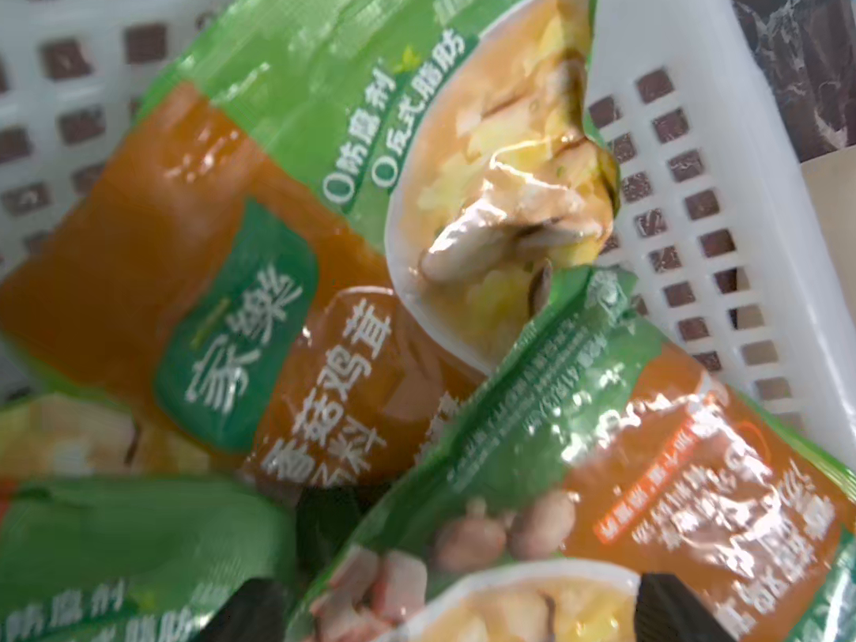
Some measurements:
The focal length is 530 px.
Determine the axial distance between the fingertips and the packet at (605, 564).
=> 2.0 cm
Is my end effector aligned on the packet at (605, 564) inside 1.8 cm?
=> No
